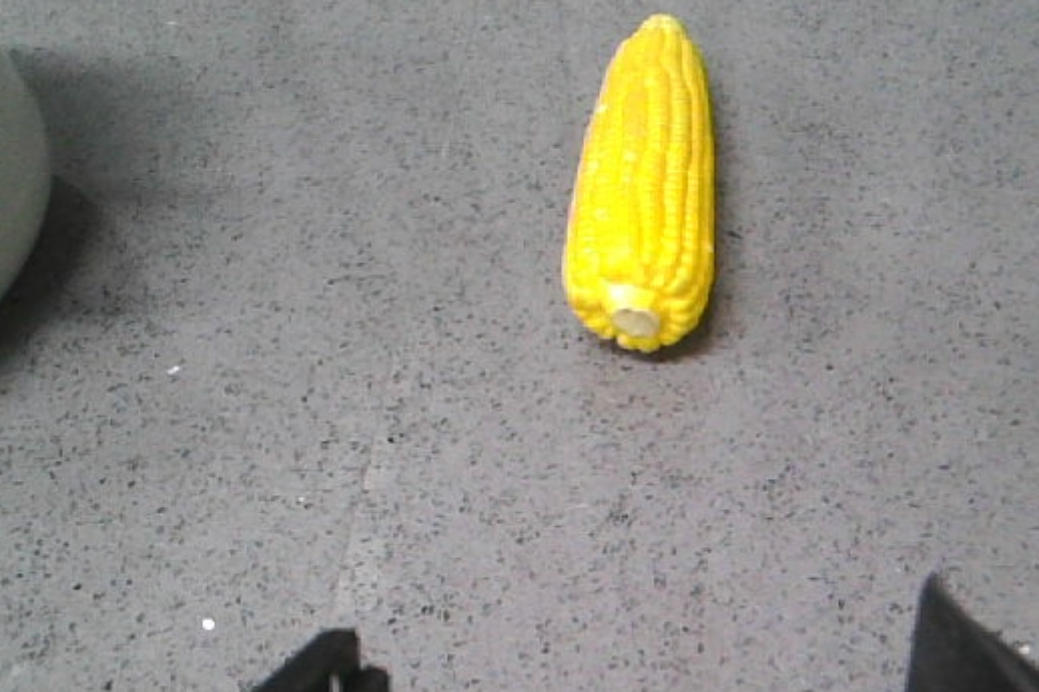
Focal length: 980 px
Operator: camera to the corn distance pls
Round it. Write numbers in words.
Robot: thirty-three centimetres
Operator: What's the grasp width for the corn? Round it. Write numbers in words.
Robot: five centimetres
